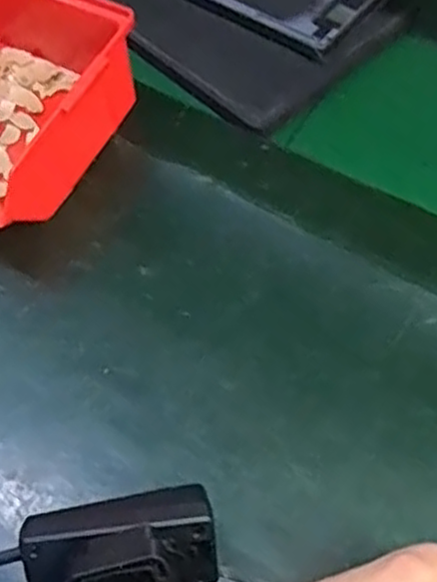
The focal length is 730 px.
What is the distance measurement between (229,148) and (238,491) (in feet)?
0.626

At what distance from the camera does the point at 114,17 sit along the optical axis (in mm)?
365

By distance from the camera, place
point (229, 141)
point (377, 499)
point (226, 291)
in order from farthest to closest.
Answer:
point (229, 141) > point (226, 291) > point (377, 499)

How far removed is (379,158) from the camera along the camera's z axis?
42.4 cm

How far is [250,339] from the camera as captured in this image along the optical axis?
0.362 meters

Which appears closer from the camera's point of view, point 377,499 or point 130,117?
point 377,499

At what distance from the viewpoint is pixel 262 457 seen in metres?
0.338

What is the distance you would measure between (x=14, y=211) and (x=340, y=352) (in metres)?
0.174

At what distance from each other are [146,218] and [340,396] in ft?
0.457

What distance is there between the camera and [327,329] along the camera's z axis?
0.363m

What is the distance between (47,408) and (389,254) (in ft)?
0.627

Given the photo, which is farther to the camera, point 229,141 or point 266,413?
point 229,141

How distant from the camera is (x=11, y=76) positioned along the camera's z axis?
42.9 cm

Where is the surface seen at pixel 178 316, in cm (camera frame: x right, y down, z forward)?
(-2.0, 1.3, 36.8)

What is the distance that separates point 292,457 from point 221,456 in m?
0.032

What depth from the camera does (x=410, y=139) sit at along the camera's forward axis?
430mm

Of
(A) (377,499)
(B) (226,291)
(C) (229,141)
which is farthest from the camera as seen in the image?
(C) (229,141)

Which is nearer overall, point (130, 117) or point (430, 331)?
point (430, 331)

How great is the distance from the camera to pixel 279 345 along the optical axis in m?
0.359

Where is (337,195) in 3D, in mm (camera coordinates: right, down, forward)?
(65, -53, 406)

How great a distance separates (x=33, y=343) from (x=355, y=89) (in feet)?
0.796

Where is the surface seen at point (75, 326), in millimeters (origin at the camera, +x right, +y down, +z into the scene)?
(-73, 18, 366)

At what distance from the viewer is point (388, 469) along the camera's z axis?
338 millimetres
